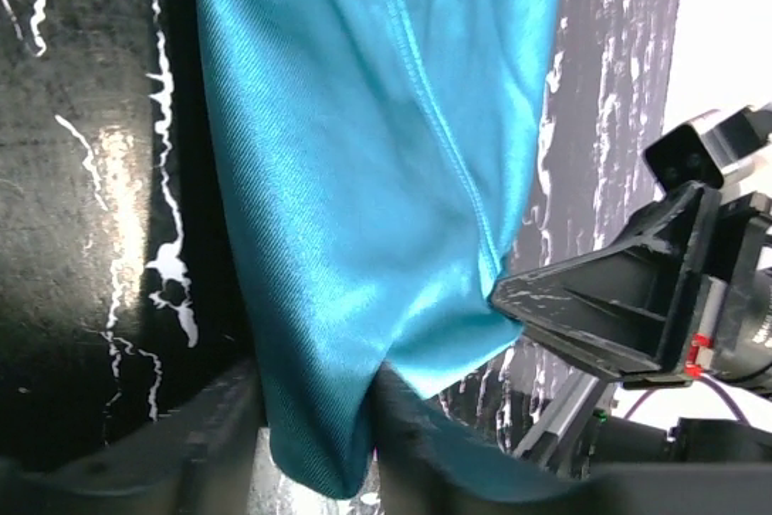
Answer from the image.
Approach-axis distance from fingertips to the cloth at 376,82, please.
Approximately 0.077 m.
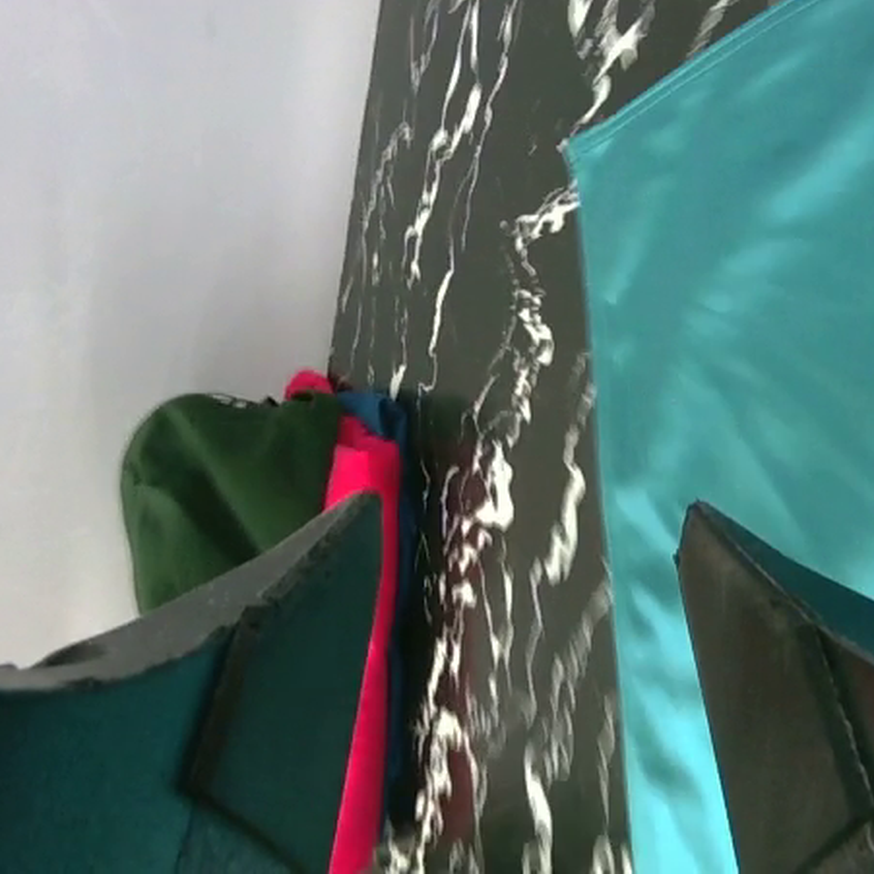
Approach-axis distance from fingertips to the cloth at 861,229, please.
Approximately 0.095 m.
